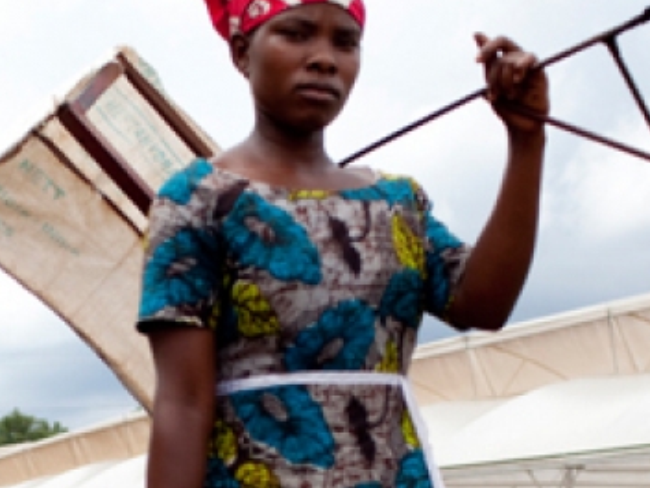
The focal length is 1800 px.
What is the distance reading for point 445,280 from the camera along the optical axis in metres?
2.73

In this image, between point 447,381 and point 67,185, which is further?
point 447,381

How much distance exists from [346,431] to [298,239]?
0.90 feet

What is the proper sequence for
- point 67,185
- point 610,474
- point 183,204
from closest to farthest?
1. point 183,204
2. point 67,185
3. point 610,474

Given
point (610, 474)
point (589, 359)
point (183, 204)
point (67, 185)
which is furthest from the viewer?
point (589, 359)

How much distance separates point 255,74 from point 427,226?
359mm

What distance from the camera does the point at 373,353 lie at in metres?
2.55

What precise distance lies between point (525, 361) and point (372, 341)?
17.9 m

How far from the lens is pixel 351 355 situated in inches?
99.0

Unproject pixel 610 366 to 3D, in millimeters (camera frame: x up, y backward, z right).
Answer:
(-1258, -18821, 2898)

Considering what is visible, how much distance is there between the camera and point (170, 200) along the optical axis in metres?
2.58

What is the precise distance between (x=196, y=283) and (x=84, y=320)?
132 inches

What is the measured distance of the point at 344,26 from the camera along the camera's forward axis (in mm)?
2627

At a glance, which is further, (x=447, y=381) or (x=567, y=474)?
(x=447, y=381)

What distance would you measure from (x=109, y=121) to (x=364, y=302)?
3.15m

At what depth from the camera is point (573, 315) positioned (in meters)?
19.2

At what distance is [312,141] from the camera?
270cm

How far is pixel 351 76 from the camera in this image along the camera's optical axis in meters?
2.66

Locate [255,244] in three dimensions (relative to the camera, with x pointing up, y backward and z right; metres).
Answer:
(0.00, -2.51, -0.10)

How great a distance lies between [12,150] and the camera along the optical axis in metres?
5.52

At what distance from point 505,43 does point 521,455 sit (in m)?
11.8

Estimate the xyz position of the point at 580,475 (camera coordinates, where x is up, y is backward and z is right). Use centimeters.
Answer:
(-156, -1235, 171)

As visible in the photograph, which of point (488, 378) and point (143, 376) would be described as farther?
point (488, 378)
